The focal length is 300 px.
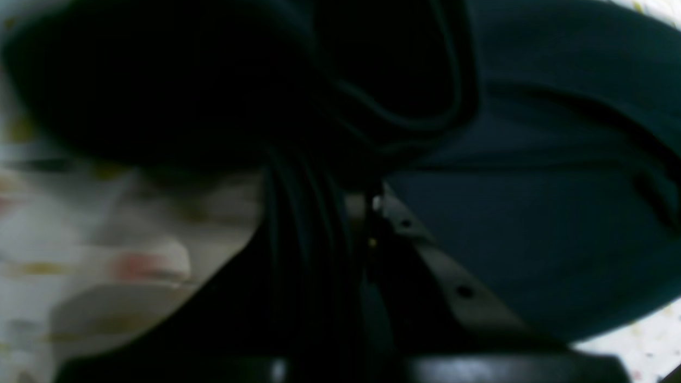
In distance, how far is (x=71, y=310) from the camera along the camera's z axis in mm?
127

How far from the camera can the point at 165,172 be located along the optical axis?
0.434 feet

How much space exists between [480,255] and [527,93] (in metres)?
0.099

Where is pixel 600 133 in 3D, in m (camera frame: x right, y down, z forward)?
(0.161, -0.036, 0.179)

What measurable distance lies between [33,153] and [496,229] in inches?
8.82

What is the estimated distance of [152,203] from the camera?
13.7 cm

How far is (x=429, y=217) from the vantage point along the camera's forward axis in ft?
0.509

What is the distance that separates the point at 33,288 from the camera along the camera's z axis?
0.123 m

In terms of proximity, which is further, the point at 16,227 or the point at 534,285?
the point at 534,285

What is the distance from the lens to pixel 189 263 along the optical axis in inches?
5.50

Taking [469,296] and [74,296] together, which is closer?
[469,296]

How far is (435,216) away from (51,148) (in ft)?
0.582

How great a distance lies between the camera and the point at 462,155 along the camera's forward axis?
6.35 inches

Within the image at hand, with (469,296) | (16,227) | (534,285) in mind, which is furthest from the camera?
(534,285)

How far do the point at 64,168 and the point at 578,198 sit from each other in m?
0.269

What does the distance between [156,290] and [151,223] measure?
31 mm

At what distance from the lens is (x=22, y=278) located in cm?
12.2

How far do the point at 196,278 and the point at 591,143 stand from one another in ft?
0.778

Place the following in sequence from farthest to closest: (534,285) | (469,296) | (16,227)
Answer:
(534,285) → (16,227) → (469,296)

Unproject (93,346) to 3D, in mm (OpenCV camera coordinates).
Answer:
(-108, 68, 128)

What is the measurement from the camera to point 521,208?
167mm

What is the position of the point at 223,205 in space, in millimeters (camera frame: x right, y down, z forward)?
(-56, 7, 141)

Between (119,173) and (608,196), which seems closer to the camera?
(119,173)
